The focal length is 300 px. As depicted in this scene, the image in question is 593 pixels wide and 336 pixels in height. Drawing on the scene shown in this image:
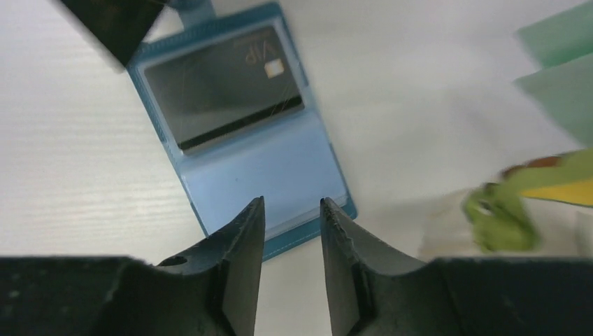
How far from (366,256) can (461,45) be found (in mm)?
221

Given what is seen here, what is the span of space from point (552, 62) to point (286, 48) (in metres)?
0.155

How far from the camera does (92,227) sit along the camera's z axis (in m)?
0.189

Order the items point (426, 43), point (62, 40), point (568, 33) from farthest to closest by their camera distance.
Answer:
point (426, 43), point (62, 40), point (568, 33)

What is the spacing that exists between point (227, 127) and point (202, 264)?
0.132m

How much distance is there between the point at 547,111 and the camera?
191mm

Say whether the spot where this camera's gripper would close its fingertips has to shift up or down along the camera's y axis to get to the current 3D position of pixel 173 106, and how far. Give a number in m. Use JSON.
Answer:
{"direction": "up", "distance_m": 0.055}

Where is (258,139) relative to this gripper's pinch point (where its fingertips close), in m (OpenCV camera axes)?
(-0.022, -0.036, 0.045)

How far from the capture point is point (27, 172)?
17.9 centimetres

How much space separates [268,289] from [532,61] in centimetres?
27.5

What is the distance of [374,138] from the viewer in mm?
223

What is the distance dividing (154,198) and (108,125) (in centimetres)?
5.2

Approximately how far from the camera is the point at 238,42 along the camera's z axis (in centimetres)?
18.7

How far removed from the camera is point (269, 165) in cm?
19.6

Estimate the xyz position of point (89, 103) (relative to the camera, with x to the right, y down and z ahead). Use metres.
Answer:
(-0.124, -0.040, 0.181)

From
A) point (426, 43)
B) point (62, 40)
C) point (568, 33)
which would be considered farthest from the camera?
point (426, 43)

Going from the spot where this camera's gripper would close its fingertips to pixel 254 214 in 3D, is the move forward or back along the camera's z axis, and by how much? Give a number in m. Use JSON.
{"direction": "back", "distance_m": 0.033}

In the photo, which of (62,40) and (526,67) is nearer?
(62,40)

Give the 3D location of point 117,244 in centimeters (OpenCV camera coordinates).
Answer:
(-11.5, 4.9, 19.3)

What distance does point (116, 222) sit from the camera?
192 mm

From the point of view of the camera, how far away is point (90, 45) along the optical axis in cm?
17.9

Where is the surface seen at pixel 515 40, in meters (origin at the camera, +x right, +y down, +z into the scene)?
(0.175, -0.102, 0.238)

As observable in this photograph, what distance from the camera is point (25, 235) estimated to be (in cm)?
18.2

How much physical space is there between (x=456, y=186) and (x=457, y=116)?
5.6 cm

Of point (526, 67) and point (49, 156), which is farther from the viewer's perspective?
point (526, 67)

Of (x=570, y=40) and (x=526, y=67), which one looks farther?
(x=526, y=67)

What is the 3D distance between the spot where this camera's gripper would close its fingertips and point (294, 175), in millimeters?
52
